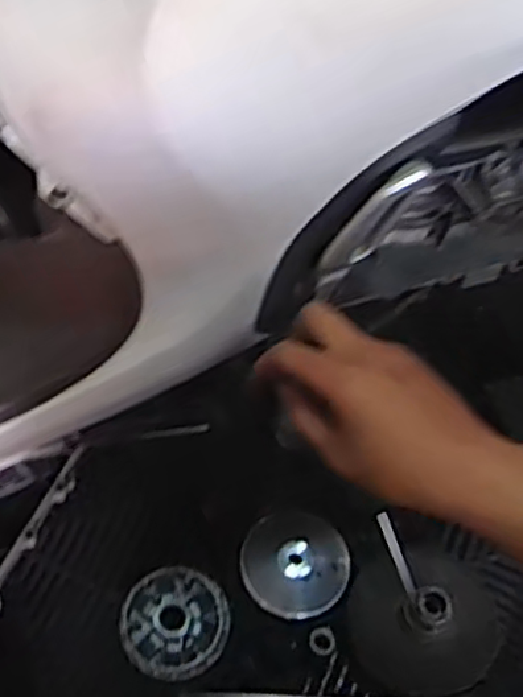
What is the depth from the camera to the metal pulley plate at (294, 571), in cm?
85.5
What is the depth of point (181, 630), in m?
0.82
